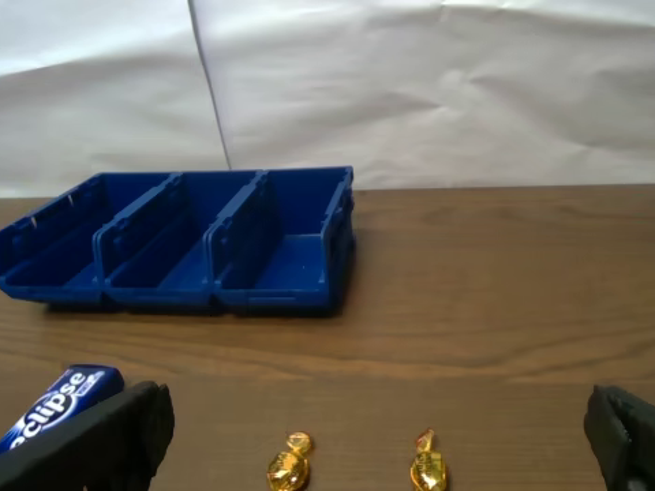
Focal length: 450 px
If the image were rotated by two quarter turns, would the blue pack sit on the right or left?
right
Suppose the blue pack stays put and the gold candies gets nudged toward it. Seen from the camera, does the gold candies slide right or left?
left
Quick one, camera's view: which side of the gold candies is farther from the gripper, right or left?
left
